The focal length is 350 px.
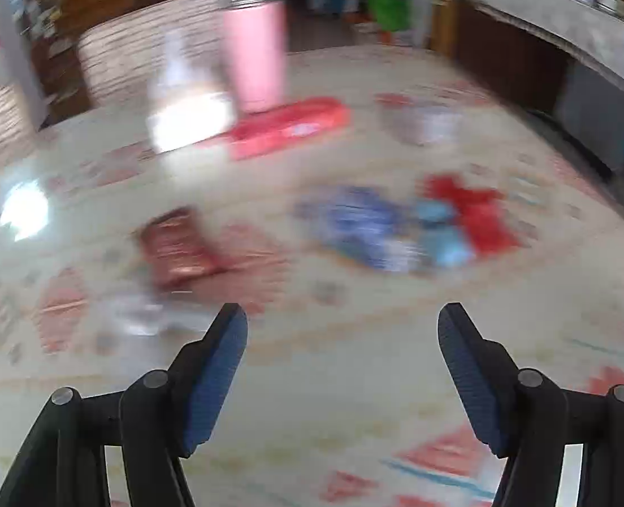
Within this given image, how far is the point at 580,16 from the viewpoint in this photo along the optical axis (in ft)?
2.145

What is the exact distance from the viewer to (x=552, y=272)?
23.8 cm

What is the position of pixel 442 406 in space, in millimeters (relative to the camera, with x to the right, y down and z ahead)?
(79, 98, 192)

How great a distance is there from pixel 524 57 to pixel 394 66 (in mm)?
1115

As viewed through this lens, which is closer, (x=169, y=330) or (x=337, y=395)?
(x=337, y=395)

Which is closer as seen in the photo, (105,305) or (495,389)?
(495,389)

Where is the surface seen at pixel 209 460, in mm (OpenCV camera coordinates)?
(-66, 131, 183)

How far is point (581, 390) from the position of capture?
0.575 feet

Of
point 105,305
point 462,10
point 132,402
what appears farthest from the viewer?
point 462,10

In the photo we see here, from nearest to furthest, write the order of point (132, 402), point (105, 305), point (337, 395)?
point (132, 402) < point (337, 395) < point (105, 305)

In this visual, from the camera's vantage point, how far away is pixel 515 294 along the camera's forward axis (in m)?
0.233

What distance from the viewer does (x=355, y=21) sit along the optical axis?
103.89 inches

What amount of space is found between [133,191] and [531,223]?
1.359ft

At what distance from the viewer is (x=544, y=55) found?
3.670ft

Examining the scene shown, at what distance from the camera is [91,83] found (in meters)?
0.713

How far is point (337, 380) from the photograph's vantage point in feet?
0.695

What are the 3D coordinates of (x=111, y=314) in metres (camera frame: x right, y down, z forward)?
(-0.169, 0.055, 0.255)

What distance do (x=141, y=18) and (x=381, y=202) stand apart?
0.830 metres

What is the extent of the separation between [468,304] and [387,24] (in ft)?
9.914

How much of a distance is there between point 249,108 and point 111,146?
21.5 centimetres

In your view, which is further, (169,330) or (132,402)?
(169,330)

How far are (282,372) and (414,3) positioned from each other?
3.147 m

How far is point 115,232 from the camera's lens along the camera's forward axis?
31.4 centimetres
